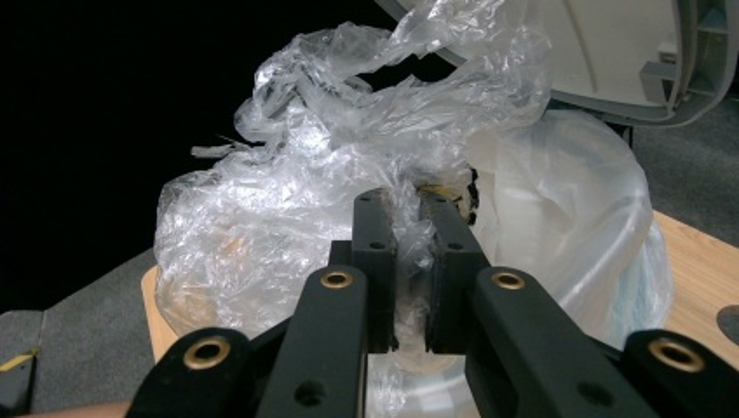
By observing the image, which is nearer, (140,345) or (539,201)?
(539,201)

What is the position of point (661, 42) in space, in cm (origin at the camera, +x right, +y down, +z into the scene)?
(11.0, -6.3, 14.2)

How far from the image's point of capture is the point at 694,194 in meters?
1.190

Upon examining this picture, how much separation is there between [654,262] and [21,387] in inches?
73.60

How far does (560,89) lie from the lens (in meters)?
0.217

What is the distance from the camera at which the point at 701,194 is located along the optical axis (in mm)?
1184

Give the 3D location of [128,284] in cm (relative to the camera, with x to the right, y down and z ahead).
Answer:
(-98.8, 31.3, 154.5)

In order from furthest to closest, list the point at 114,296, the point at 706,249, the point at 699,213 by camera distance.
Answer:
the point at 114,296
the point at 699,213
the point at 706,249

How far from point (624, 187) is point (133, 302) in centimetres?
170.0

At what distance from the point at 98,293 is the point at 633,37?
189.8 centimetres

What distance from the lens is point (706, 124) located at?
1391 mm

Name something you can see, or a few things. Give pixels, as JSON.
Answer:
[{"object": "clear bin liner", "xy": [410, 235]}]

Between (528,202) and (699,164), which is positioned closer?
(528,202)

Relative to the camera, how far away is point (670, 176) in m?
1.259

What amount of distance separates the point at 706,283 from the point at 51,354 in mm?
1882

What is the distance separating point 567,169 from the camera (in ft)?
0.743

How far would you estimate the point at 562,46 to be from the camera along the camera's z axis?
0.185 m

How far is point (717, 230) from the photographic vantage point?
1085mm
